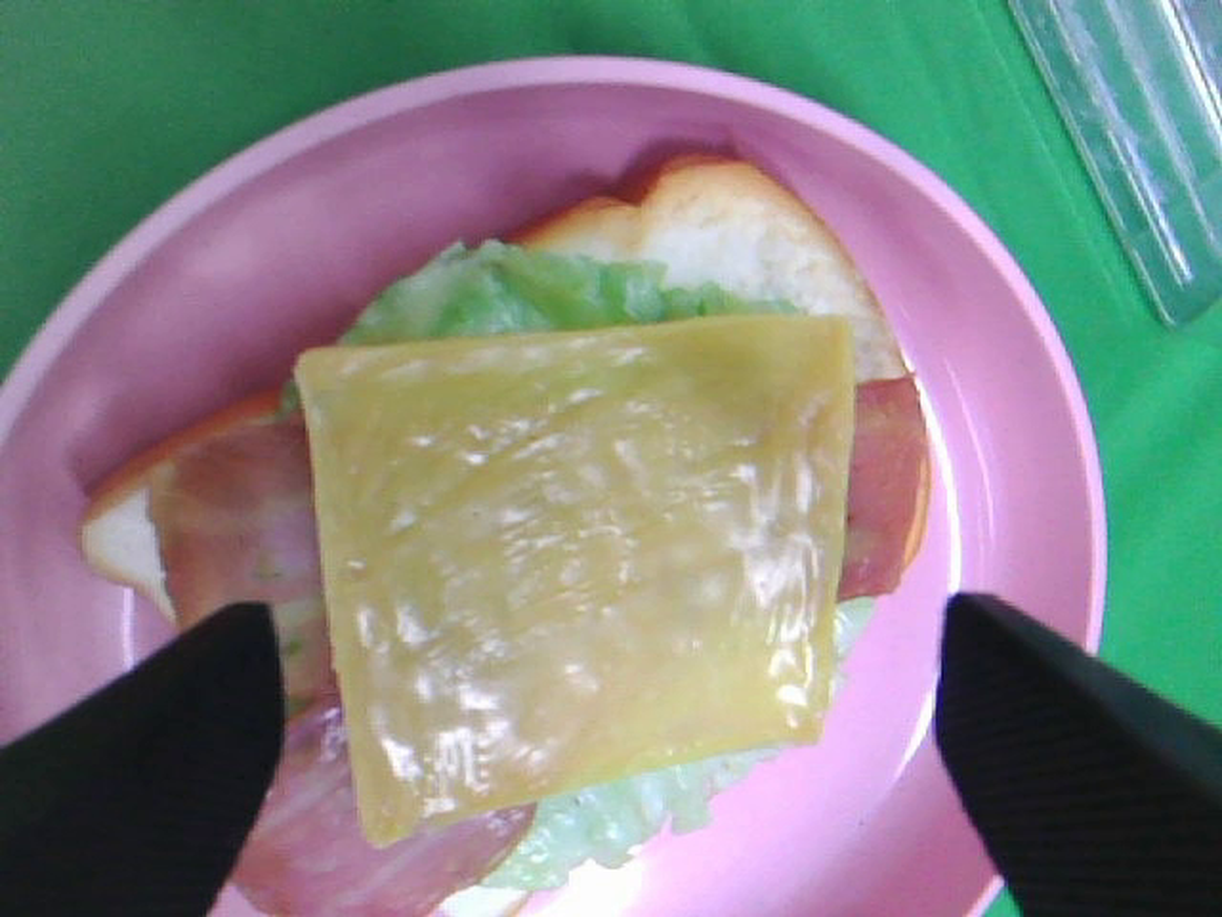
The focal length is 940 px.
(1) I'd like to know the width of the yellow cheese slice at (583, 526). Give it in m.
Solution: 0.087 meters
(2) Estimate the camera's range to the yellow cheese slice at (583, 526). Give it in m.
Solution: 0.156 meters
(3) Estimate the distance between the camera and the round pink plate at (264, 256). Give it in m.
Solution: 0.147 meters
(4) Next, the distance between the yellow cheese slice at (583, 526) and the round pink plate at (264, 256). Give it in m.
Solution: 0.066 meters
